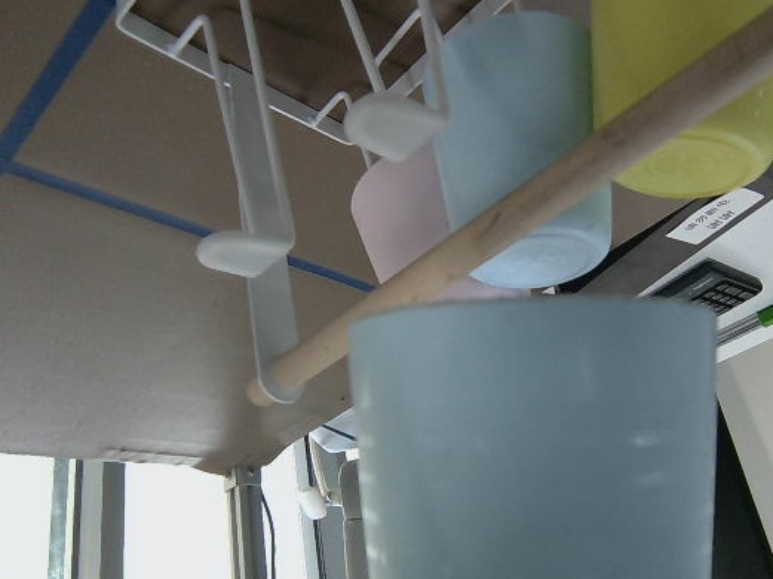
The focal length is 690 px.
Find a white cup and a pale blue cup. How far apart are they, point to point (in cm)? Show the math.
White cup: pixel (539, 431), depth ~ 9.8 cm
Pale blue cup: pixel (515, 67), depth ~ 24.4 cm
Difference in the image plane ~ 10.4 cm
Depth difference = 24.4 - 9.8 = 14.6 cm
Distance = sqrt(difference in the image plane**2 + depth difference**2) = sqrt(10.4**2 + 14.6**2) = 17.9 cm
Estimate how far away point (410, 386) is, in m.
0.10
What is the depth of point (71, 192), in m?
0.39
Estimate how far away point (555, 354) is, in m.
0.10
